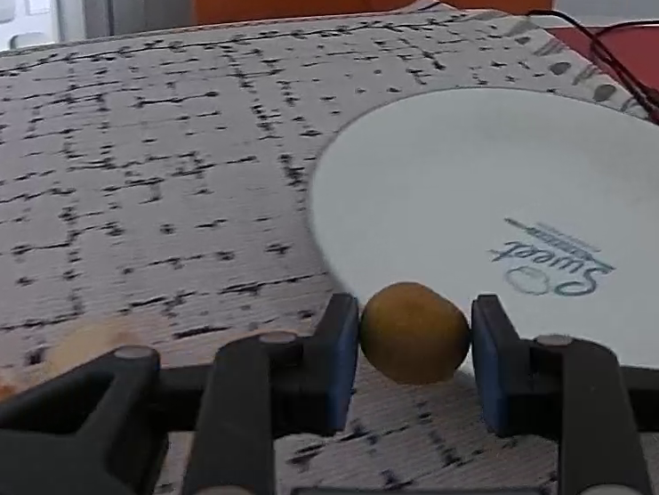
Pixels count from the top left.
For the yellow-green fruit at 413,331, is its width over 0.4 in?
yes
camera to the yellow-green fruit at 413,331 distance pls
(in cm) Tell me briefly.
The camera is separated from the yellow-green fruit at 413,331 by 13.3 cm.
